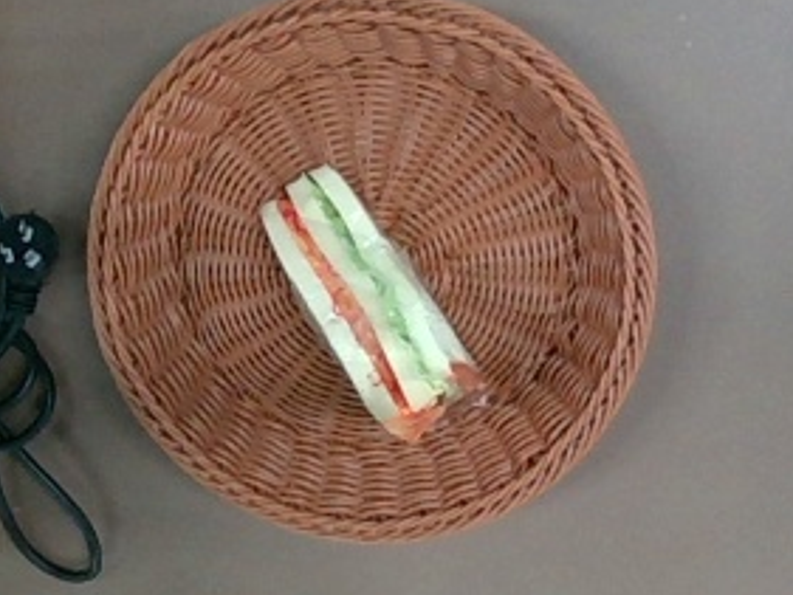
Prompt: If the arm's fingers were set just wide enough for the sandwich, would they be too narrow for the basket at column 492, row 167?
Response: yes

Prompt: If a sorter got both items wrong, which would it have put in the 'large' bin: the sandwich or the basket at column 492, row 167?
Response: the sandwich

